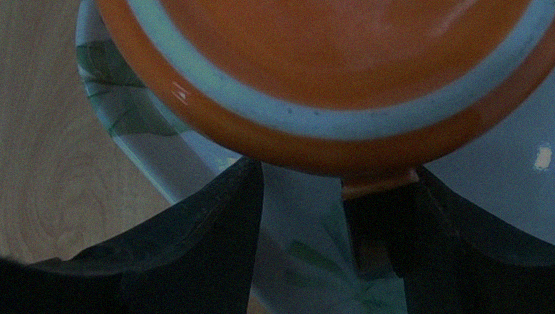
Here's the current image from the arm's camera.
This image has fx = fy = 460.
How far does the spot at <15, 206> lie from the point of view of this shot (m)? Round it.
0.17 meters
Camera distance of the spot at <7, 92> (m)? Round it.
0.17 meters
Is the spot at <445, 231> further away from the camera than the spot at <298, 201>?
no
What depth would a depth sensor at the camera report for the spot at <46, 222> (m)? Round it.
0.17 meters
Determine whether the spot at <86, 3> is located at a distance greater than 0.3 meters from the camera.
no
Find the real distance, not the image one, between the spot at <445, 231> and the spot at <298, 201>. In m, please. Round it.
0.08 meters
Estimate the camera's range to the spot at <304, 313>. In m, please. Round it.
0.16 meters
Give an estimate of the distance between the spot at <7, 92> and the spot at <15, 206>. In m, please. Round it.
0.04 meters
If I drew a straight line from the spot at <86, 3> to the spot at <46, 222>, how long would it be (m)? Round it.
0.08 meters
